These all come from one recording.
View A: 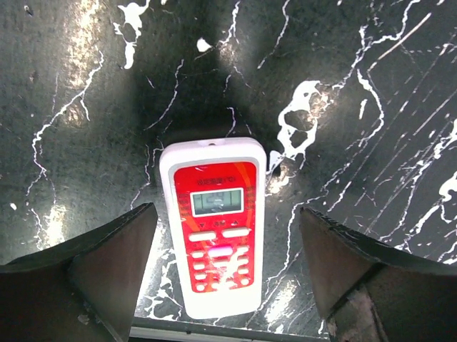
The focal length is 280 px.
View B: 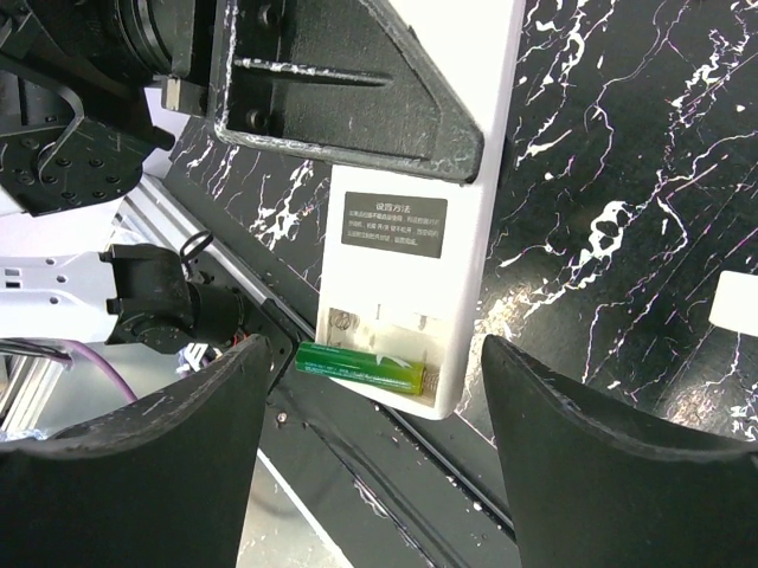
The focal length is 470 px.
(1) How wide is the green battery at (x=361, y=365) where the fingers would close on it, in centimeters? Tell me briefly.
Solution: It measures about 1.0 cm.
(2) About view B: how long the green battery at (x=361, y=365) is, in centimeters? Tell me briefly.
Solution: My estimate is 4.2 cm.
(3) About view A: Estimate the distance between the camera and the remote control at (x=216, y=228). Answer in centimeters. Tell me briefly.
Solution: Depth: 15.6 cm.
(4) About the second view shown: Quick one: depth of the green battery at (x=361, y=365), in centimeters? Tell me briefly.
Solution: It's roughly 14.7 cm from the lens.
